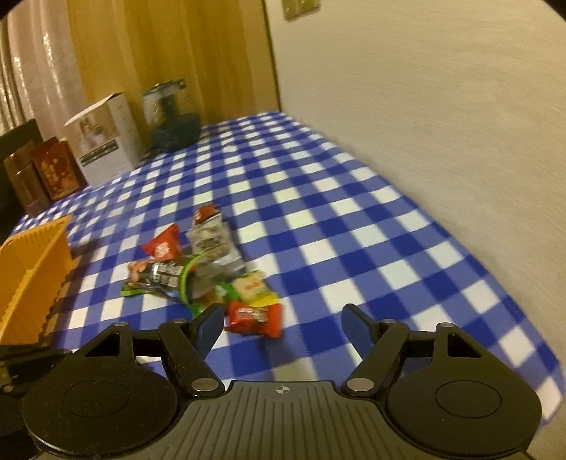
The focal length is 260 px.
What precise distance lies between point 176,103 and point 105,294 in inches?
17.61

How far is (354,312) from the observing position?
0.11m

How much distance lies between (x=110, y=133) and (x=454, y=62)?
61.1cm

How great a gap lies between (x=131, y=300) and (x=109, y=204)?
0.942 feet

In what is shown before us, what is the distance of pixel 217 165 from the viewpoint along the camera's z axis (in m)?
0.45

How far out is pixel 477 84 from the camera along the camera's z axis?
140 mm

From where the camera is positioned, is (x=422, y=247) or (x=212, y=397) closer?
(x=212, y=397)

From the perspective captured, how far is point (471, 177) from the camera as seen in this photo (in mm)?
190

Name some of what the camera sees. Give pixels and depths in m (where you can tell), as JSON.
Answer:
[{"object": "red wrapped candy", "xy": [254, 317], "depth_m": 0.181}, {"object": "dark glass jar", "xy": [171, 117]}, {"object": "wooden panel", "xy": [159, 46], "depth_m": 0.470}, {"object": "wall", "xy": [424, 105], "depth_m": 0.213}, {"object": "white box", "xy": [105, 145], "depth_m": 0.464}]

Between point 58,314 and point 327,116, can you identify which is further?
point 327,116

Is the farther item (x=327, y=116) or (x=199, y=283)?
(x=327, y=116)

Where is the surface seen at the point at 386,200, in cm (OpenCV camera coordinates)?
(12.4, -5.2, 29.4)

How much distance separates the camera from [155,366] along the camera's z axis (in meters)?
0.17

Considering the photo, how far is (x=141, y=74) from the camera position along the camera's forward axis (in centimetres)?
49.9

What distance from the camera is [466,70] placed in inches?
5.62

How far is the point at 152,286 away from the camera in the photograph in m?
0.22

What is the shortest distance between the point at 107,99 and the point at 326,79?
17.94 inches

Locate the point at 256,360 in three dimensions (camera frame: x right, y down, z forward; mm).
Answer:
(-18, 83, 177)
